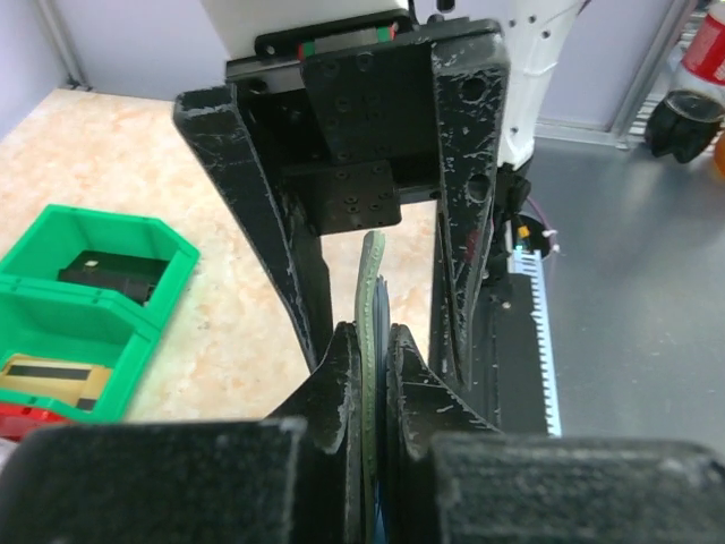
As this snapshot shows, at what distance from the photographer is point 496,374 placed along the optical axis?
21.77 inches

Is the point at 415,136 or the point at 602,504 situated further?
the point at 415,136

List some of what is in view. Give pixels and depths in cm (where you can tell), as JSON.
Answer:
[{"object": "dark card", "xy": [113, 272], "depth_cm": 60.3}, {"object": "tan striped card", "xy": [47, 377], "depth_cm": 52.3}, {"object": "green sheet", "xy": [370, 268]}, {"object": "cola bottle", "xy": [722, 51], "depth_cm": 66.6}]

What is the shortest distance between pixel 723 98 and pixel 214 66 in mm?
854

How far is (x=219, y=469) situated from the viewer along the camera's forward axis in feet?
0.106

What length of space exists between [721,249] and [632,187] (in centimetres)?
15.9

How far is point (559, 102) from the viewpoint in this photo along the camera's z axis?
85.1cm

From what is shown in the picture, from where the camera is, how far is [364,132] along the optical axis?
0.167 m

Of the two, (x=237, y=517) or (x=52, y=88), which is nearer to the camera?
(x=237, y=517)

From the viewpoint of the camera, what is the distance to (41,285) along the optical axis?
518mm

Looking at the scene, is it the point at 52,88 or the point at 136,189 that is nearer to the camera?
the point at 136,189

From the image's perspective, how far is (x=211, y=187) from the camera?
0.744 m

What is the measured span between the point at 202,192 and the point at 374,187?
0.600 metres

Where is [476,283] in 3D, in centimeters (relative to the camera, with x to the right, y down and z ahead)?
(4.1, 0.4, 17.4)

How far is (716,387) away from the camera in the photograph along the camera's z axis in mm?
553

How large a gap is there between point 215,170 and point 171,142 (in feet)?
2.390

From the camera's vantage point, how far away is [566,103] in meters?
0.849

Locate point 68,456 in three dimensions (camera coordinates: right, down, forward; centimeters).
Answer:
(-2.0, 1.2, 3.3)
